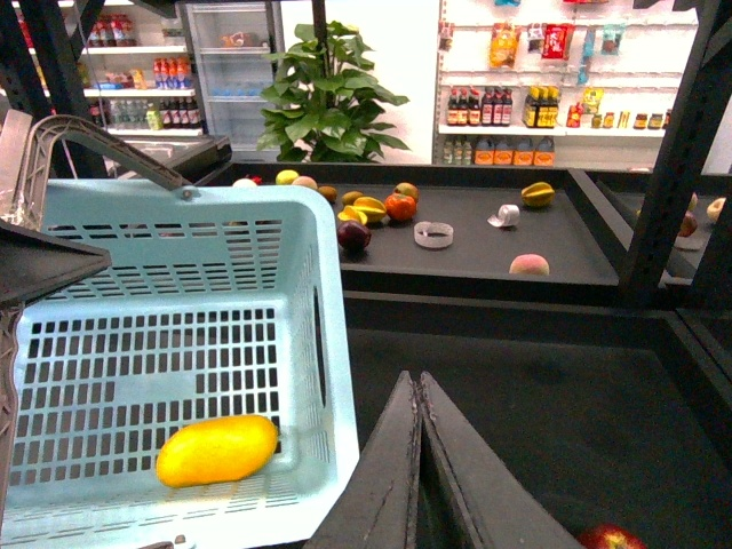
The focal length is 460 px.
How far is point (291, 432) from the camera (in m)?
0.51
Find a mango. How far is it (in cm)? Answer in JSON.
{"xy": [217, 451], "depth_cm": 44.8}
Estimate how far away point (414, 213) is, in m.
1.27
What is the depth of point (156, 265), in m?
0.48
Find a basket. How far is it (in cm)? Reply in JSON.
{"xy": [173, 297], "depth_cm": 53.7}
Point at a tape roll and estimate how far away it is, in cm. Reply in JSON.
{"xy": [434, 233], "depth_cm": 116.3}
